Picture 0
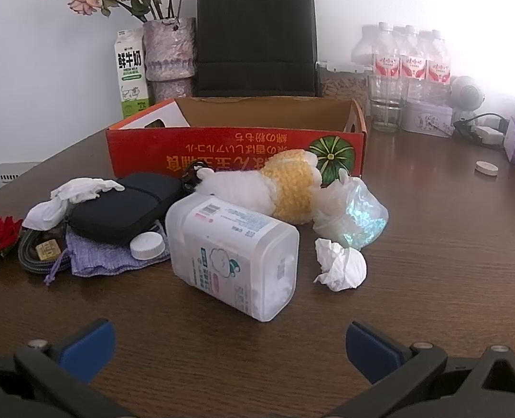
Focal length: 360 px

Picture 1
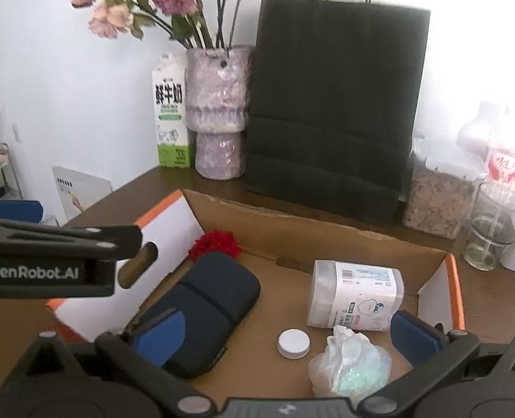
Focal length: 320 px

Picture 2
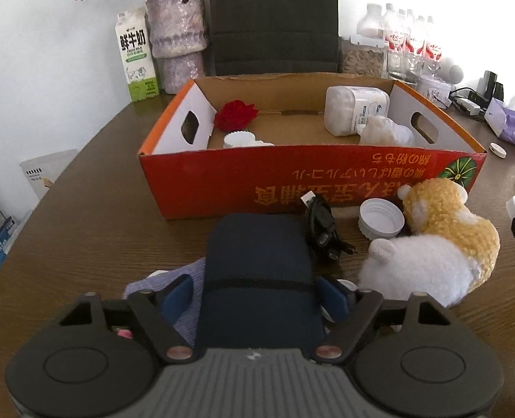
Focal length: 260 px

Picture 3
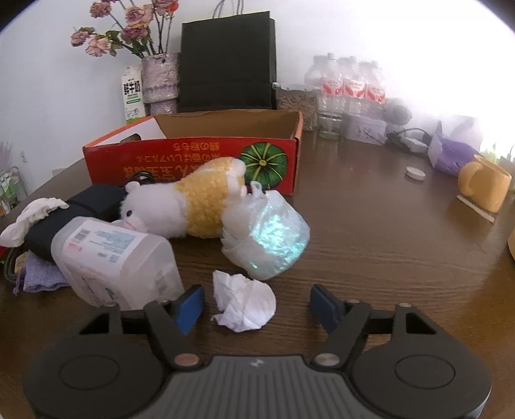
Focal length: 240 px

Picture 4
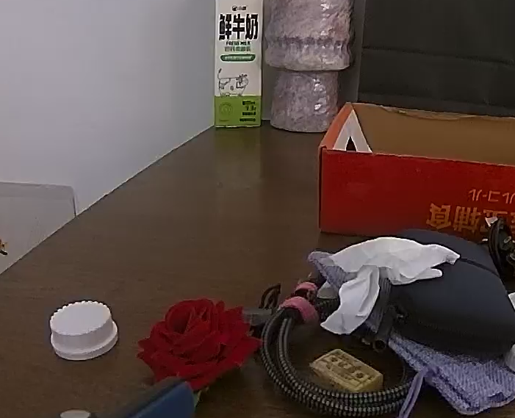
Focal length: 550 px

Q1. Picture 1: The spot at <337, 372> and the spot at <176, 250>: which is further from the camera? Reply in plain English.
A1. The spot at <176, 250>, it's more distant.

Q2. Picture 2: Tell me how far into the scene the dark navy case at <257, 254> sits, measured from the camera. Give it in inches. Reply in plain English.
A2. The depth is 6.1 inches.

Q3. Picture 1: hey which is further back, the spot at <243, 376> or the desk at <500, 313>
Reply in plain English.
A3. The desk at <500, 313> is the more distant one.

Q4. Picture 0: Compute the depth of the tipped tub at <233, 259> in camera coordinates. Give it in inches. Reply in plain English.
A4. About 8.3 inches from the camera.

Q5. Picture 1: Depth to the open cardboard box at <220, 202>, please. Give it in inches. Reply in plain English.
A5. I'd say 14.9 inches.

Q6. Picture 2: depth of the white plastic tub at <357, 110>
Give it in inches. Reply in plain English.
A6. Somewhere near 11.5 inches.

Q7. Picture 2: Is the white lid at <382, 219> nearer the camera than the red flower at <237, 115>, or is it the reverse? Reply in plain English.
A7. Closer: the white lid

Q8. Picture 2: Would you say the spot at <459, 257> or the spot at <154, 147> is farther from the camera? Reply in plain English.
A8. The more distant is the spot at <154, 147>.

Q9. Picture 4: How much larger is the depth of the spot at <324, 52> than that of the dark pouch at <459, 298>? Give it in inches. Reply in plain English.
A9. The spot at <324, 52> sits 19.3 inches further back.

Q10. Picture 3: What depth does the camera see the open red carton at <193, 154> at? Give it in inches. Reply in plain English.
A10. Its depth is about 10.3 inches.

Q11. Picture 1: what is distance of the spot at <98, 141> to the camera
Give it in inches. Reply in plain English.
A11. Close to 34.9 inches.

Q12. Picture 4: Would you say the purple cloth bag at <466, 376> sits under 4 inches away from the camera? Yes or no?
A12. no

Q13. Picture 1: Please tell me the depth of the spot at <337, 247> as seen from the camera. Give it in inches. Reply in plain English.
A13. Depth: 13.3 inches.

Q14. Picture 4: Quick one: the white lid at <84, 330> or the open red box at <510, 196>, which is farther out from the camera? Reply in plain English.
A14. The farther one is the open red box.

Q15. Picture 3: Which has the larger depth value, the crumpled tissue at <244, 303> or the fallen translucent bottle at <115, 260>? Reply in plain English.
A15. The crumpled tissue is farther.

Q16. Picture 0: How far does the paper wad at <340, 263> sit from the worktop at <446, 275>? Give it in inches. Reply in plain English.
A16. Just about 4.0 inches.

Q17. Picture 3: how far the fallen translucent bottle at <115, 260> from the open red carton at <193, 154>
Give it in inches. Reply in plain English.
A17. Best guess: 7.4 inches.

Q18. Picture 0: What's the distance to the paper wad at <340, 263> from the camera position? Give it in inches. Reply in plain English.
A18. 9.8 inches.

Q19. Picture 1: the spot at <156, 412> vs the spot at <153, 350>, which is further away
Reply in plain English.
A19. Farther: the spot at <153, 350>

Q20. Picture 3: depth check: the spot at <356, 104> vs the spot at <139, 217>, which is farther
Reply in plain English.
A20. the spot at <356, 104>

